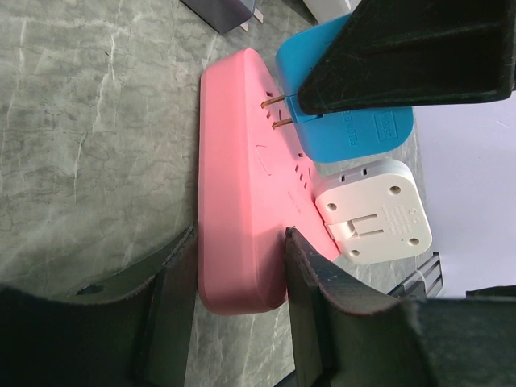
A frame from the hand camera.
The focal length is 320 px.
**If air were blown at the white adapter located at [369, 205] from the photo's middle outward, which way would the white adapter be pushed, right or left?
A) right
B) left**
A

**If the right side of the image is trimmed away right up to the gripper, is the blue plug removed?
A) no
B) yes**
B

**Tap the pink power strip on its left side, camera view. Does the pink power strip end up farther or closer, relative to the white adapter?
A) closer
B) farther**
A

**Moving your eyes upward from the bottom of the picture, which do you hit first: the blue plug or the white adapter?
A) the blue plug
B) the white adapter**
B

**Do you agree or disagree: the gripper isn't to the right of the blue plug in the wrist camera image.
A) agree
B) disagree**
A

